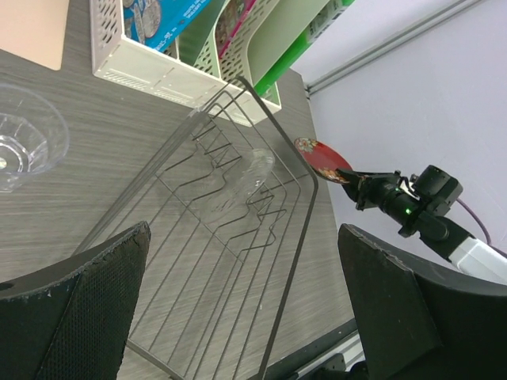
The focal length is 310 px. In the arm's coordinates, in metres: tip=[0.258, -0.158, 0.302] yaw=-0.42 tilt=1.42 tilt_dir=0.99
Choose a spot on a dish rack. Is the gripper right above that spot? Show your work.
Dish rack: pixel (217, 281)
Where the gripper would land: (53, 296)
Offset right in the image ≈ 0.221 m
Offset up in the image ≈ 0.046 m
Image right, in the arm's axes = (cos(yaw), sin(yaw)) = (cos(-0.42), sin(-0.42)) = (0.913, -0.408)
Image up, in the arm's axes = (-sin(yaw), cos(yaw)) = (0.408, 0.913)
Move = offset right · image right + offset up · image up = 0.221 · (0.913, -0.408) + 0.046 · (0.408, 0.913) = (0.221, -0.048) m
New position = tip + move = (0.258, -0.158) + (0.221, -0.048) = (0.479, -0.206) m
Distance to move = √(0.221² + (-0.048)²) = 0.226 m
Lined up (within 0.02 m)? 0.226 ≥ 0.02, so no
